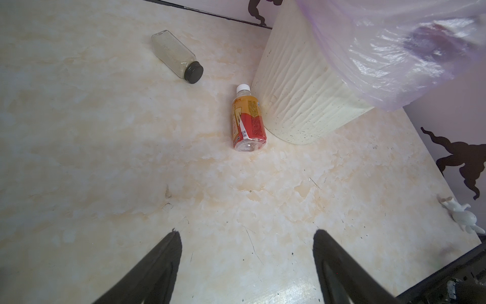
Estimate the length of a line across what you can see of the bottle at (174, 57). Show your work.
Actual size ~ 5.2 cm
Edge pixels: (167, 66), (185, 46)
Size in the image = sqrt((185 - 167)**2 + (66 - 46)**2) = 27 px
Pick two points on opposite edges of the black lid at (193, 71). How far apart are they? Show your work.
Actual size ~ 4.1 cm
Edge pixels: (186, 79), (200, 65)
Size in the image = sqrt((200 - 186)**2 + (79 - 65)**2) = 20 px
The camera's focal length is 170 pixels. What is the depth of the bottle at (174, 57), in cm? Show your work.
Depth = focal length * actual size / size in the image = 170 * 5.2 / 27 = 32.7 cm
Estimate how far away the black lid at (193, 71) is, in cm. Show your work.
Depth = focal length * actual size / size in the image = 170 * 4.1 / 20 = 34.8 cm
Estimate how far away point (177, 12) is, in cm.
43.7
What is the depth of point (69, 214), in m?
0.224
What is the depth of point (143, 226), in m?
0.244
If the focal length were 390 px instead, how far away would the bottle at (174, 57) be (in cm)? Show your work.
Depth = focal length * actual size / size in the image = 390 * 5.2 / 27 = 75.1 cm
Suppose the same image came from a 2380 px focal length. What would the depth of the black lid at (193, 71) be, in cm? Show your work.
Depth = focal length * actual size / size in the image = 2380 * 4.1 / 20 = 487.9 cm
